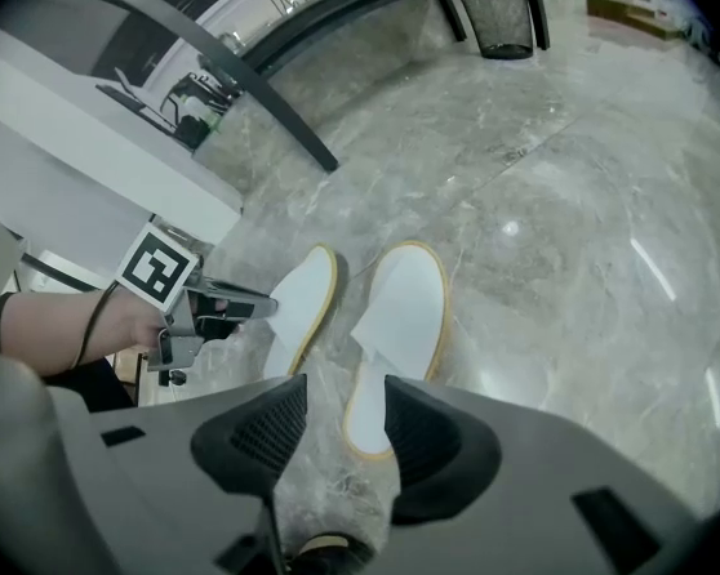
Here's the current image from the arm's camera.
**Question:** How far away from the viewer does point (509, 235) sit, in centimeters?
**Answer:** 21.1

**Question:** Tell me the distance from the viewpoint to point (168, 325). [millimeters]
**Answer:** 145

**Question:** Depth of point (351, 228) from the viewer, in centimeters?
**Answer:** 34.7

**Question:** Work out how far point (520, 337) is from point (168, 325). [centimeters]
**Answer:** 36.9

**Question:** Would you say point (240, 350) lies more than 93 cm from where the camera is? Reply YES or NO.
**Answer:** NO.

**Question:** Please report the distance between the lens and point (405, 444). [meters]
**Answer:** 0.086

